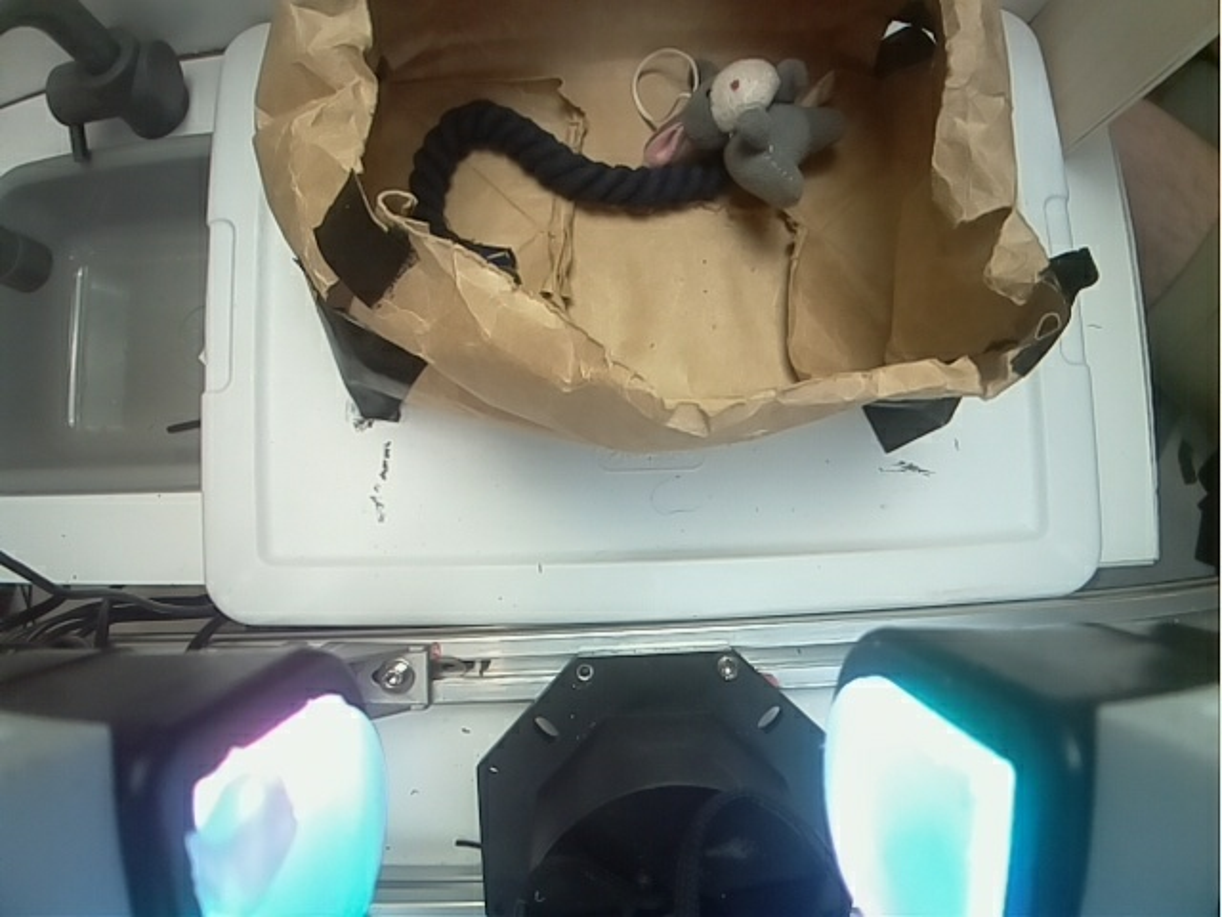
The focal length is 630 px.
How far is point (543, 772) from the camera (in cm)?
25.9
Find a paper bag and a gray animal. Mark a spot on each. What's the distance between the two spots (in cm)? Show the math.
Paper bag: at (732, 319), depth ≈ 28.8 cm
Gray animal: at (749, 109), depth ≈ 24.3 cm
Offset across the image ≈ 7.4 cm
Depth offset = 28.8 − 24.3 = 4.5 cm
Straight-line distance = √(offset across the image² + depth offset²) = √(7.4² + 4.5²) = 8.7 cm
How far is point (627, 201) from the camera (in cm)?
28.1
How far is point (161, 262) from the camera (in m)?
0.383
